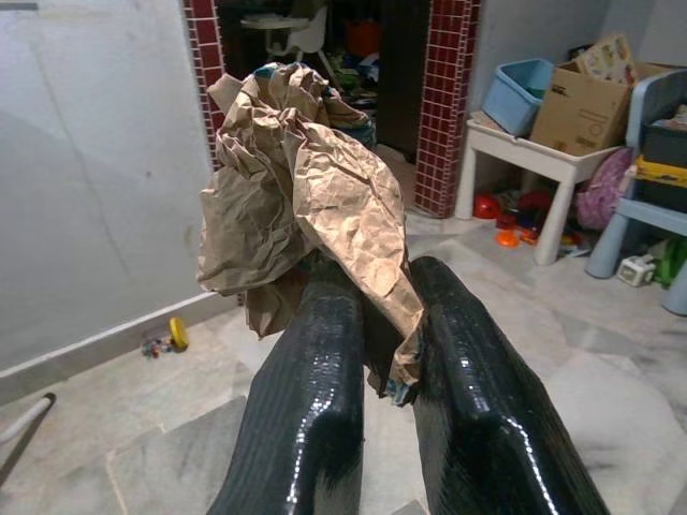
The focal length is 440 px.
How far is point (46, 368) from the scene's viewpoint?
1.14 meters

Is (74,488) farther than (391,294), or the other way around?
(74,488)

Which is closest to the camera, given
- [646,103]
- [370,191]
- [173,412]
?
[370,191]

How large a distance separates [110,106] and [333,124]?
1.04m

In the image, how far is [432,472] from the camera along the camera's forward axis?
0.223 feet

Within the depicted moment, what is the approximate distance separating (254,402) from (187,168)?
1172mm

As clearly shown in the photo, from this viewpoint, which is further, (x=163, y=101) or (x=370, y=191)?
(x=163, y=101)

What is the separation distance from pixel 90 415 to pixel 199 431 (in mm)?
290

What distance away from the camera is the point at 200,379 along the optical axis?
3.829 feet

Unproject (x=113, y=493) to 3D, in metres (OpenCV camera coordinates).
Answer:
(-0.494, 0.513, 0.918)

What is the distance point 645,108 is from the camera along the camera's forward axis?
4.184ft

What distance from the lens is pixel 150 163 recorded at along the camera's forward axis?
1.08 m

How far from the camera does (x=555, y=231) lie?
154.7cm

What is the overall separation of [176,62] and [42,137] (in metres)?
0.34

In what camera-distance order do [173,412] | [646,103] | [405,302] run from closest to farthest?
[405,302] < [173,412] < [646,103]

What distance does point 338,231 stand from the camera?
87mm

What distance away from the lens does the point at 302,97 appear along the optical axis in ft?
0.38

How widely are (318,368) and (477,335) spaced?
0.97 inches

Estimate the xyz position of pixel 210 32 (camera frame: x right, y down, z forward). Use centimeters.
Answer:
(-31.4, -51.9, 101.0)

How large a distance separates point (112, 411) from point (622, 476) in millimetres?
1207

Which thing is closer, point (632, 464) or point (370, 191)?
point (370, 191)

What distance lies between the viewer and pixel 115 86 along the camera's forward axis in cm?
96.5

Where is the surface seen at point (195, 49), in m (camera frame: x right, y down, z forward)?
(-0.350, -0.479, 1.011)
